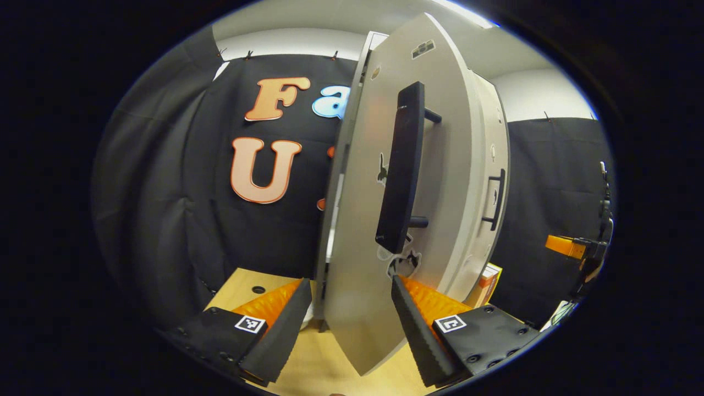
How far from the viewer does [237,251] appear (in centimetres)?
71.7

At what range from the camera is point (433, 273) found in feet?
0.385

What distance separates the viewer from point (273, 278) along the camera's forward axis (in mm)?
704

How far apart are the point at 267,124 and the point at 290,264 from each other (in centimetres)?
77.6

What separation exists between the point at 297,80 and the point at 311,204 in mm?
755

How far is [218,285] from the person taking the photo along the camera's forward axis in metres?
0.667

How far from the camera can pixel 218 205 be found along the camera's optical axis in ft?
2.220

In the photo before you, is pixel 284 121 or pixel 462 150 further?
pixel 284 121

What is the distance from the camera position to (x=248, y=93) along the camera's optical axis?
646 millimetres

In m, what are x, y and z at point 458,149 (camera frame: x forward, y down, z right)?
(0.109, -0.043, 0.080)

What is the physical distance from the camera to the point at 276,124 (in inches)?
27.57

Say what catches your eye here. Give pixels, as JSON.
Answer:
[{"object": "cabinet", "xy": [484, 181]}]

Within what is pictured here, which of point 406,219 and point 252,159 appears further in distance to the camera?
point 252,159

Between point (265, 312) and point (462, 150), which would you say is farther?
point (462, 150)

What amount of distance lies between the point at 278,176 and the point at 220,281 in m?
0.752

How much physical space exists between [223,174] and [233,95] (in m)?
0.503

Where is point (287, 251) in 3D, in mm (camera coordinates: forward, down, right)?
(771, 276, -303)

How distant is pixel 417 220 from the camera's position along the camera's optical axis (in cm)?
13.1
